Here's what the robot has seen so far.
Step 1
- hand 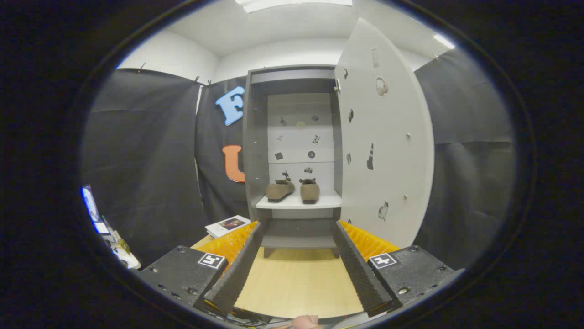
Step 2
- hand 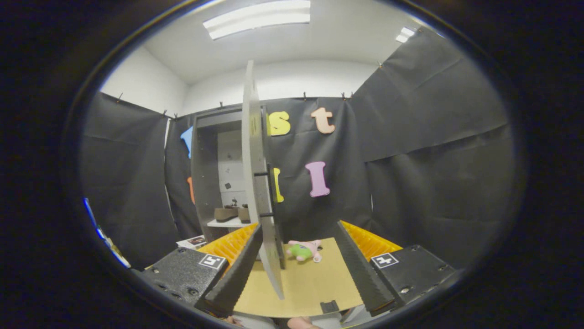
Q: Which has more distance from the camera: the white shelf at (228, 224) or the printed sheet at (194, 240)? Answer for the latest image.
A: The printed sheet
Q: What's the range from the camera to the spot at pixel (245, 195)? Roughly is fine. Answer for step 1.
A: 40 inches
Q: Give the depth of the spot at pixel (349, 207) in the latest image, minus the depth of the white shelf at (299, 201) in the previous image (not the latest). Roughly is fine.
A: 21 inches
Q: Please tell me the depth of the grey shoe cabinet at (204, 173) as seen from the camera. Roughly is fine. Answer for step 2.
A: 27 inches
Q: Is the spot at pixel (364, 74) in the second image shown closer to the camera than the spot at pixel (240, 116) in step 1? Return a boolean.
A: False
